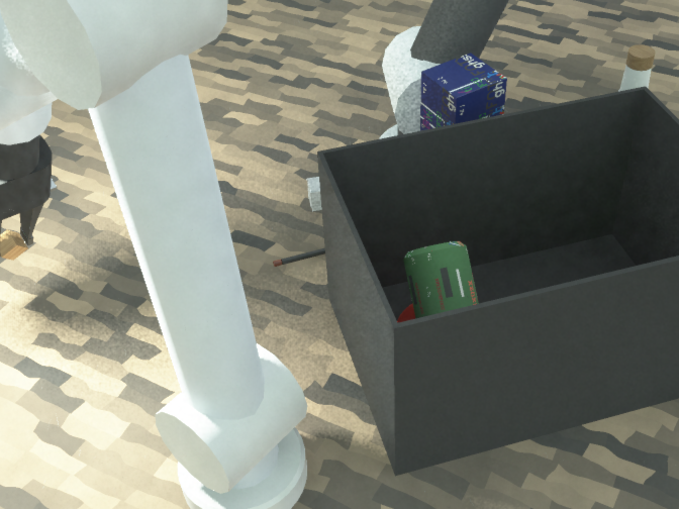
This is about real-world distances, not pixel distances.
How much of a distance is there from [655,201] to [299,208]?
0.458 metres

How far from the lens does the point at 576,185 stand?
1044 mm

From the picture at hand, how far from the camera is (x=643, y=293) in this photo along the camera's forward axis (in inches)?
31.14

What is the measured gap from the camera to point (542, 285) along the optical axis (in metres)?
1.060

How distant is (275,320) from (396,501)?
279mm

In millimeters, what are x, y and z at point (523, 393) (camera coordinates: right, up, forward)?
(178, -134, 845)

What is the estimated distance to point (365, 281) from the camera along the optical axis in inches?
31.85

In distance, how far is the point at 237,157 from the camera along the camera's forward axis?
4.212 feet

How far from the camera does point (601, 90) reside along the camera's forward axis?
1367mm

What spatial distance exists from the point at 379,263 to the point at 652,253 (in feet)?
1.060

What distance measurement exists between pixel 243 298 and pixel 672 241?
0.526m

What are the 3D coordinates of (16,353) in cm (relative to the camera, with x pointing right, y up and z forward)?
(-37.3, -11.5, 102.5)

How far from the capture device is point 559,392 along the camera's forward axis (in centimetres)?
86.1

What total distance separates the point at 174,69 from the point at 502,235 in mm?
594

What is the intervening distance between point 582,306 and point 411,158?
0.266 meters

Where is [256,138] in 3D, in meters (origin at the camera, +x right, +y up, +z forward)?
(-0.124, 0.172, 1.315)

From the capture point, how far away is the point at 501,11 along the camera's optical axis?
1.062 metres

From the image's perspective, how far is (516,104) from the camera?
1.349 meters
